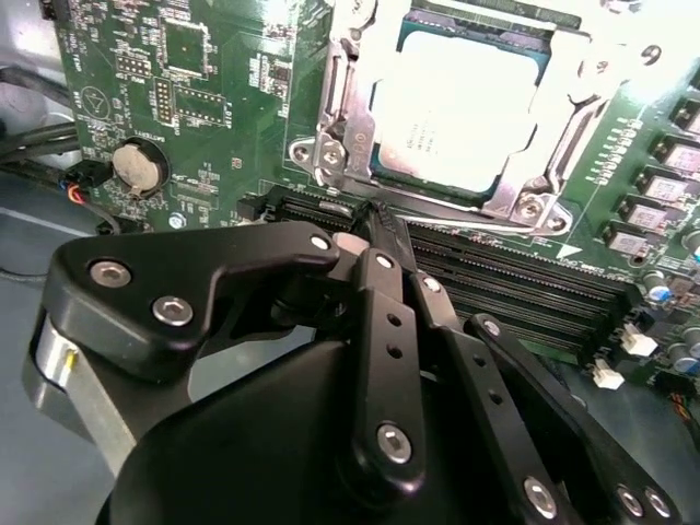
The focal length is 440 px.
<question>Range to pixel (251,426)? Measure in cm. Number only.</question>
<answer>6.5</answer>
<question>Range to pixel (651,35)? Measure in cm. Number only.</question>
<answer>11.5</answer>
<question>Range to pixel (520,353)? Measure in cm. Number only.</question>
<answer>11.8</answer>
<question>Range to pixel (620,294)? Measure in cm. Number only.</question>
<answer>15.8</answer>
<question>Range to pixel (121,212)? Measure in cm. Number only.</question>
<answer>19.8</answer>
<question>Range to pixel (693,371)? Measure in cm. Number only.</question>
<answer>16.7</answer>
